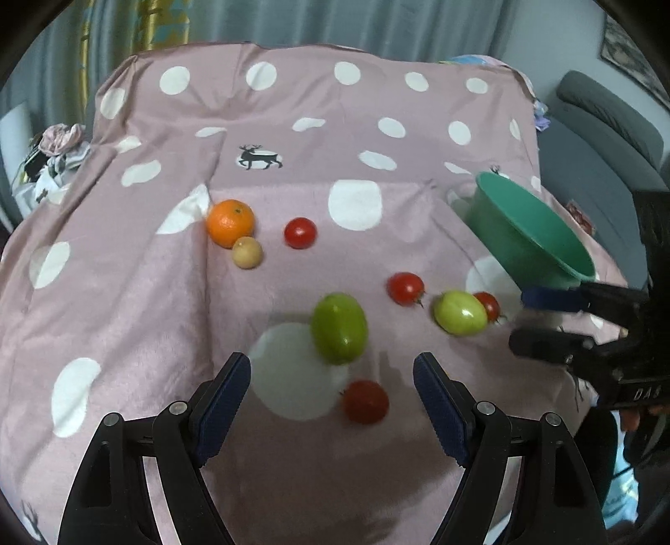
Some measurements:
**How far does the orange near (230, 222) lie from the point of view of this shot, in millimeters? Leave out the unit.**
201

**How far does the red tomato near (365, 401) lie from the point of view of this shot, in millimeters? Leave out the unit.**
134

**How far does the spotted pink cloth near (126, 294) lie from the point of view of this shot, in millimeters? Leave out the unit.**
157

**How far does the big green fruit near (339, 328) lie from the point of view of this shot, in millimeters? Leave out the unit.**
154

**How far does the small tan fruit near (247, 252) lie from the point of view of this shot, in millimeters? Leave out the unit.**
197

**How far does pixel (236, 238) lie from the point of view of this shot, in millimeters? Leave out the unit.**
208

